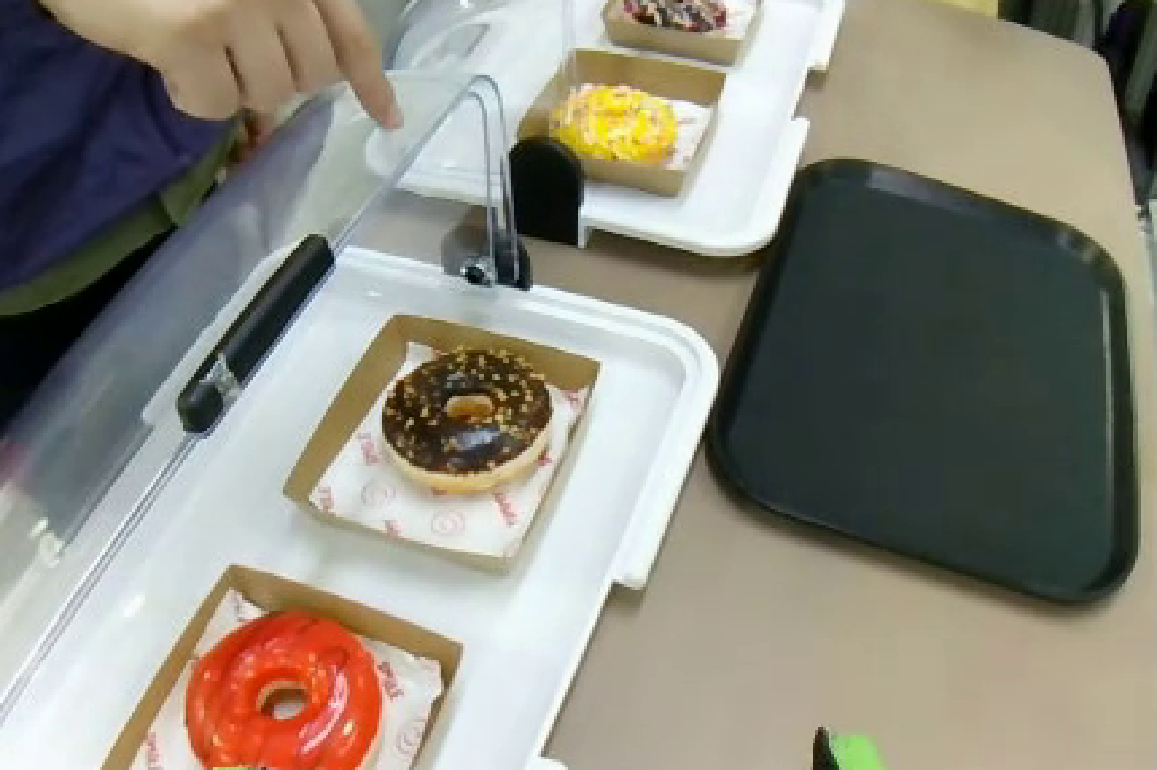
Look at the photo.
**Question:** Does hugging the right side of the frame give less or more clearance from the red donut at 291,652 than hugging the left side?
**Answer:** More.

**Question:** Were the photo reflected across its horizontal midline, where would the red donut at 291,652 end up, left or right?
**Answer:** Left.

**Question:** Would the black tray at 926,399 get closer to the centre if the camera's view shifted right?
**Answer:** Yes.

